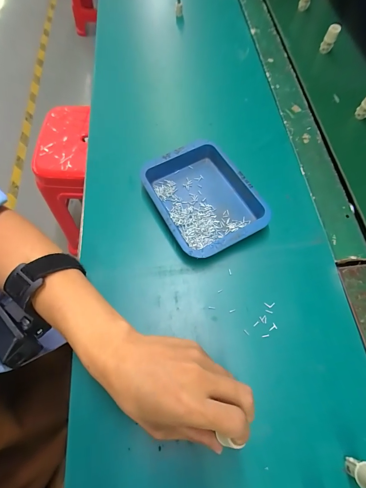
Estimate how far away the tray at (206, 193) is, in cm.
34.6
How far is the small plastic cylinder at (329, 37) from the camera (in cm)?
48.9
